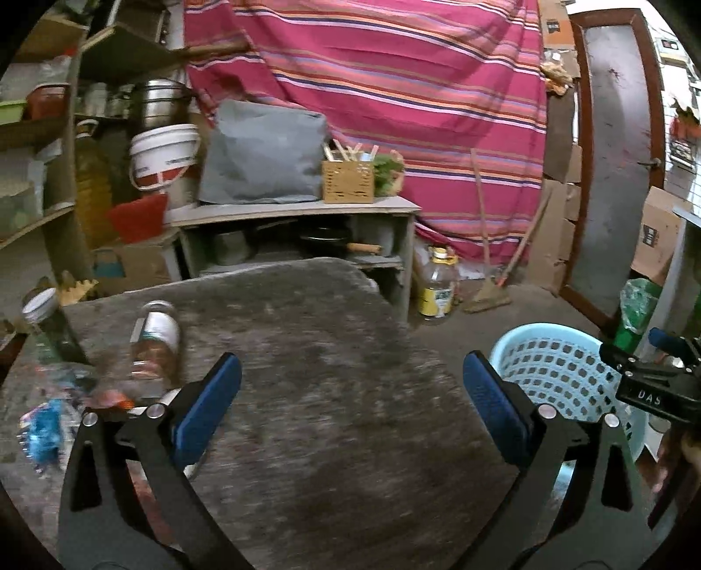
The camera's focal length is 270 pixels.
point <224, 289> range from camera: 0.423 m
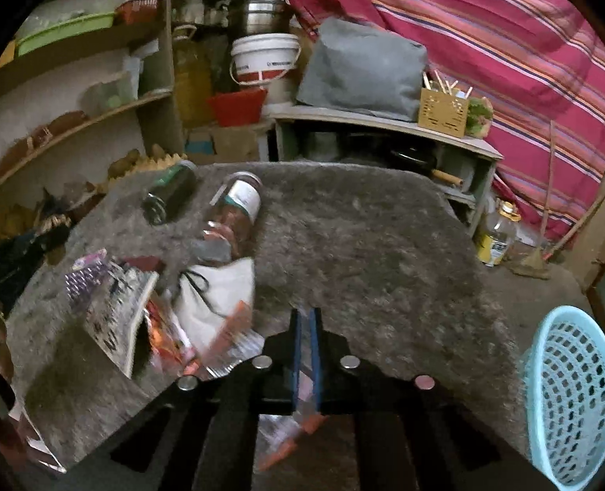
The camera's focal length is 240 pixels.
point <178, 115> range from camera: 0.714 m
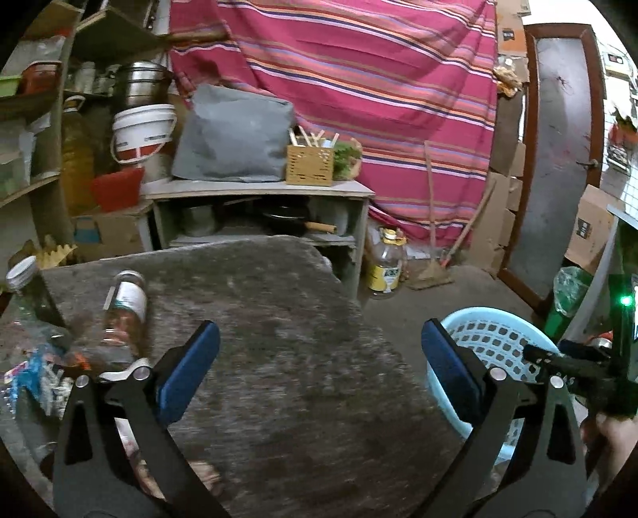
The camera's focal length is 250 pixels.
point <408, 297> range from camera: 1.198 m
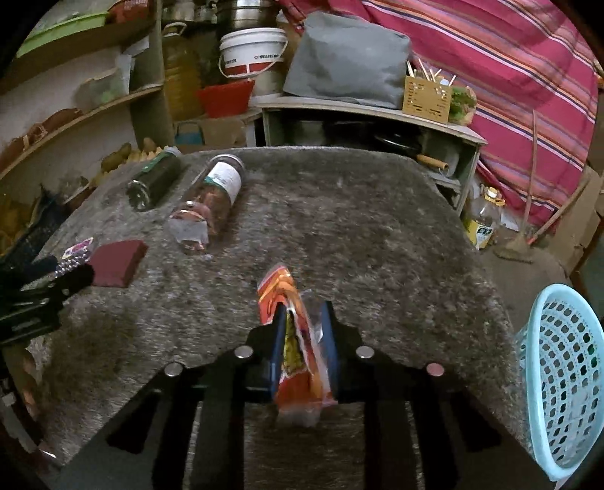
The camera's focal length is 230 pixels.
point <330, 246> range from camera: 0.225 m
